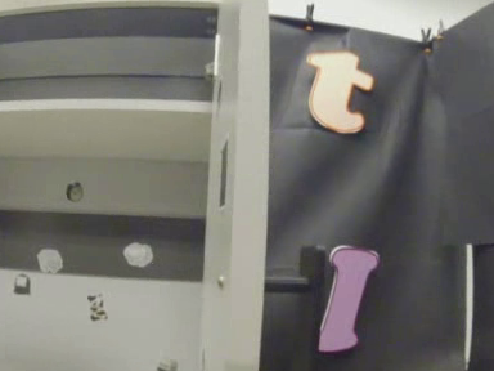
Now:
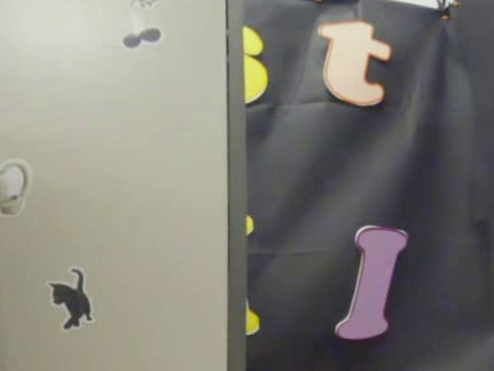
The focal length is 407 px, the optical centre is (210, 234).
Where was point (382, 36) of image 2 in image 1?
[367, 67]
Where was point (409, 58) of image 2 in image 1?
[390, 89]
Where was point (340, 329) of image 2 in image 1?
[312, 342]
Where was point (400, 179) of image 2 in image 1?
[375, 204]
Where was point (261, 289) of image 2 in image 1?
hidden
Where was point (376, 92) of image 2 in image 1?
[357, 120]
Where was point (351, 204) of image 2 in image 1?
[328, 225]
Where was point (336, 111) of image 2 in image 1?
[318, 137]
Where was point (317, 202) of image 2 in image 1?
[295, 221]
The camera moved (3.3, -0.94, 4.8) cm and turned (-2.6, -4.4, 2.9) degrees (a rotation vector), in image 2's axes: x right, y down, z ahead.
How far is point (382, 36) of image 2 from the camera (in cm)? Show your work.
In image 1: (367, 67)
Lens distortion: too large to triangulate
Estimated depth ≈ 88.2 cm
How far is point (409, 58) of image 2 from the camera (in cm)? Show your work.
In image 1: (390, 89)
Lens distortion: too large to triangulate
Estimated depth ≈ 88.3 cm
